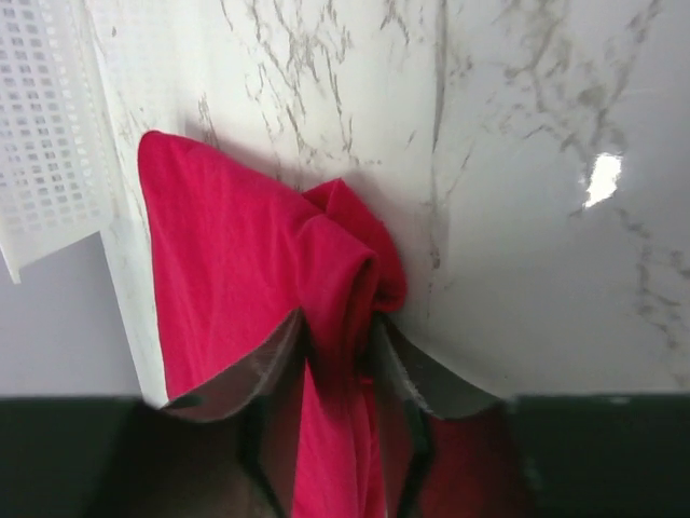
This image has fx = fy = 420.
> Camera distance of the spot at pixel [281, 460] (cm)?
8.4 centimetres
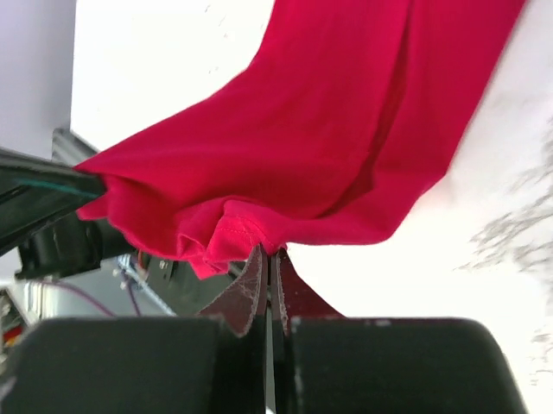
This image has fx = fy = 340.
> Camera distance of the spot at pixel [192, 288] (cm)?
43.8 centimetres
